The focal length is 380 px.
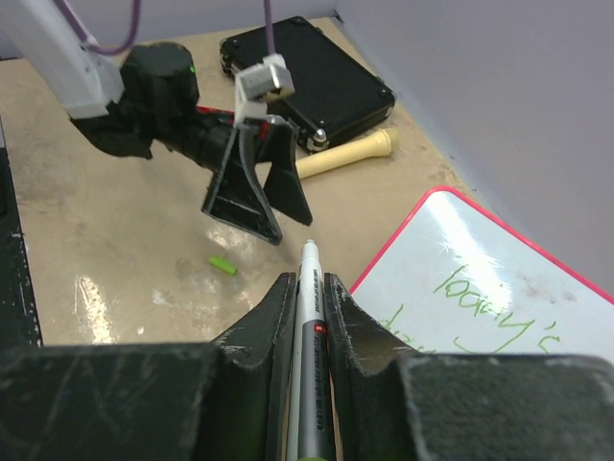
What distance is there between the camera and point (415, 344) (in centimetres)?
44.6

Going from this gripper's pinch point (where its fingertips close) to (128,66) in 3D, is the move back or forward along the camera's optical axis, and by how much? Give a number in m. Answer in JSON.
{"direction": "forward", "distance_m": 0.207}

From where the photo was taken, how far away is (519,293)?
42.2cm

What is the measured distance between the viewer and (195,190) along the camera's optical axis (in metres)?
0.601

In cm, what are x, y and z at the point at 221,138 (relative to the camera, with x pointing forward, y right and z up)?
(41.6, -10.3, 10.8)

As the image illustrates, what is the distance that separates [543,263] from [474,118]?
1.178 feet

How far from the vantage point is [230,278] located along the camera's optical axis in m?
0.537

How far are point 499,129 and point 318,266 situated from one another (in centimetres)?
61.3

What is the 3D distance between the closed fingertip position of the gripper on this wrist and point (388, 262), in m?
0.326

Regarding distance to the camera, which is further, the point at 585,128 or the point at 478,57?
the point at 478,57

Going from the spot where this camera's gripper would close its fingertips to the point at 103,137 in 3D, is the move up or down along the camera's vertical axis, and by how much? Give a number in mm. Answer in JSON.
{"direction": "up", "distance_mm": 127}

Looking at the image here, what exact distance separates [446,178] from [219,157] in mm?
455

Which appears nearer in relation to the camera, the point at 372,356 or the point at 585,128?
the point at 372,356

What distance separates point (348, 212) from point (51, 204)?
17.74 inches

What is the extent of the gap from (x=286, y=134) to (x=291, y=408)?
387 millimetres

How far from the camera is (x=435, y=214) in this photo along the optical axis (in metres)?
0.452

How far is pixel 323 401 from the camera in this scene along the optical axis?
0.311 feet

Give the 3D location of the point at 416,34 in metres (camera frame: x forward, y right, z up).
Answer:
(0.733, 0.200, 0.396)

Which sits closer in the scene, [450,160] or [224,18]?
[450,160]

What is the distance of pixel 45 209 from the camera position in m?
0.542

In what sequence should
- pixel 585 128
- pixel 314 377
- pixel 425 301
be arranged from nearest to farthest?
1. pixel 314 377
2. pixel 425 301
3. pixel 585 128

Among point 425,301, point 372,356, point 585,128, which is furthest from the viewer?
point 585,128

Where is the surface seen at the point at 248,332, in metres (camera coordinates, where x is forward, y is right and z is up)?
(0.087, -0.015, -0.022)

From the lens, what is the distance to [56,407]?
30 mm

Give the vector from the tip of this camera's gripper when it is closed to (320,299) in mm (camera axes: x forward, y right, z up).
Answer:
(-18, 4, -4)

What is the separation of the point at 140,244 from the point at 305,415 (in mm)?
514

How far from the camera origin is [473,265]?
0.437 metres
